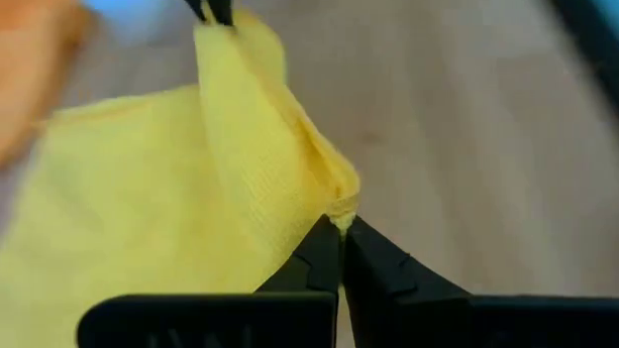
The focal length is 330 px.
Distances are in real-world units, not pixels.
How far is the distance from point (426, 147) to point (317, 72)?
102 millimetres

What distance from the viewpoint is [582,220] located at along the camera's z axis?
15.5cm

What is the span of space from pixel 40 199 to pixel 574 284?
343 millimetres

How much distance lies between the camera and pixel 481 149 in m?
0.18

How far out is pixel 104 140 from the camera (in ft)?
0.86

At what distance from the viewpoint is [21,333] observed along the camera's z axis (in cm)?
19.7

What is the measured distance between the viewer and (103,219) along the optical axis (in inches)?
8.82

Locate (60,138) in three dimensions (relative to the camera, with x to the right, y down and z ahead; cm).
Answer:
(-21.4, -3.0, 27.6)

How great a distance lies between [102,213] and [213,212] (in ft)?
0.29

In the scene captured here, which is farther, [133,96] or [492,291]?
[133,96]

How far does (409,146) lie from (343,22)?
0.13 meters

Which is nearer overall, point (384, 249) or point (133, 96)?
point (384, 249)

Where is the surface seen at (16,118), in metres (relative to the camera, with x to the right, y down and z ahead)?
(-0.276, -0.052, 0.303)

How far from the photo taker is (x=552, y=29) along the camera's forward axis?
213mm

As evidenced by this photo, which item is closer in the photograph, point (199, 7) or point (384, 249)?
point (384, 249)

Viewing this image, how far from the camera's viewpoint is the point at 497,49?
0.710 feet

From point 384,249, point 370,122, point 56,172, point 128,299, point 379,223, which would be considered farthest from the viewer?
point 56,172

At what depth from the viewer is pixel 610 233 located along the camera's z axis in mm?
150

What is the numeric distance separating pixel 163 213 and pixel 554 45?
275 mm

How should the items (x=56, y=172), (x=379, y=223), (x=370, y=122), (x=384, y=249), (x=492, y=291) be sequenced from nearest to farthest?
(x=384, y=249)
(x=492, y=291)
(x=379, y=223)
(x=370, y=122)
(x=56, y=172)

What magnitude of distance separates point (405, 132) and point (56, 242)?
249 mm

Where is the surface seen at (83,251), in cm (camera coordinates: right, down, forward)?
(-15.2, 5.2, 21.6)

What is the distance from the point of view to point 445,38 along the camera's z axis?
0.23m
